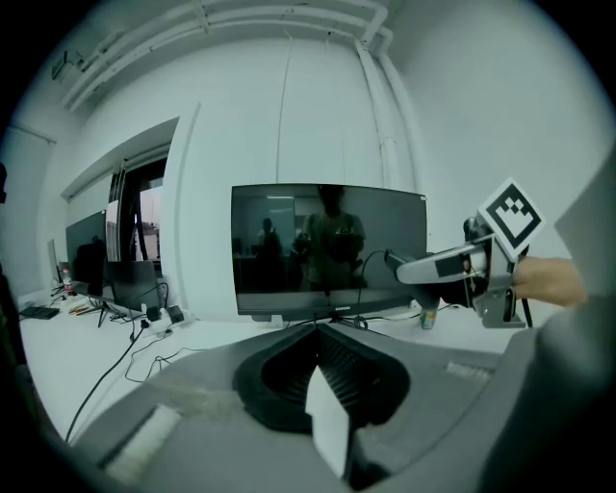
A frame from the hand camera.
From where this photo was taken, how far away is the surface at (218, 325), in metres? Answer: Around 0.461 metres.
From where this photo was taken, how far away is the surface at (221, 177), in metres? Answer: Around 0.531 metres.
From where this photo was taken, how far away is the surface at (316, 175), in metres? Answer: Around 0.588 metres.
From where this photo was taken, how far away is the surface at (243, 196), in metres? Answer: Around 0.351 metres.
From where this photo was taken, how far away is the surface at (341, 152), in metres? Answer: Around 0.594 metres.
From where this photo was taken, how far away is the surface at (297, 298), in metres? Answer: Around 0.387 metres.
